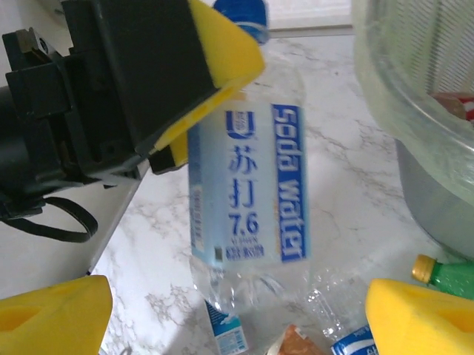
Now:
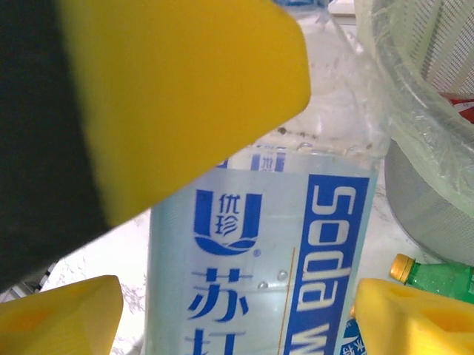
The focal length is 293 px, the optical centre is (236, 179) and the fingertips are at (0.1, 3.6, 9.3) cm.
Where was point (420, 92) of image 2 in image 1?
[411, 94]
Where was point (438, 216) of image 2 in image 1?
[451, 212]
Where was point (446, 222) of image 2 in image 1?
[460, 218]
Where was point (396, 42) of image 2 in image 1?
[388, 51]
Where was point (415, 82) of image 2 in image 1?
[406, 84]
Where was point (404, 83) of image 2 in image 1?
[395, 87]
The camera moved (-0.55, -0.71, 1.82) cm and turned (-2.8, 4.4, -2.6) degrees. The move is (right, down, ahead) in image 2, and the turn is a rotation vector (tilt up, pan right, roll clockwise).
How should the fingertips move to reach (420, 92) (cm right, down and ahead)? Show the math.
Match in image 1: (411, 94)
Lens distortion: small
Corrected for the turn = (411, 94) rotated by (2.8, -4.4, 2.6) degrees = (388, 90)
Parallax in x = 388 − 420 = -32 px
Pixels from centre = 388 − 236 = 152 px
Depth = (focal length × move right − pixels from centre × move ahead) / parallax = (293 × (-0.55) − 152 × 1.82) / (-32) = (-161.15 − 276.64) / (-32) = -437.79 / (-32) = 13.7 cm
Right of the camera = (x − centre x) × depth / focal length = (420 − 236) × 13.7 / 293 = 8.6 cm
Down from the camera = (y − centre y) × depth / focal length = (92 − 179) × 13.7 / 293 = -4.1 cm
From the fingertips = (right, down, depth) − fingertips = (8.6, -4.1, 13.7) − (0.1, 3.6, 9.3) = (8.5, -7.7, 4.4) cm
Between the fingers? no
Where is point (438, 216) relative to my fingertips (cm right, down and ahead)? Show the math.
Match in image 1: (451, 212)
Lens distortion: small
Corrected for the turn = (451, 212) rotated by (2.8, -4.4, 2.6) degrees = (416, 205)
Parallax in x = 416 − 438 = -22 px
Pixels from centre = 416 − 236 = 180 px
Depth = (focal length × move right − pixels from centre × move ahead) / parallax = (293 × (-0.55) − 180 × 1.82) / (-22) = (-161.15 − 327.6) / (-22) = -488.75 / (-22) = 22.2 cm
Right of the camera ≈ 15.5 cm
Down from the camera ≈ 2.8 cm
From the fingertips = (right, down, depth) − fingertips = (15.5, 2.8, 22.2) − (0.1, 3.6, 9.3) = (15.4, -0.8, 12.9) cm
Between the fingers? no
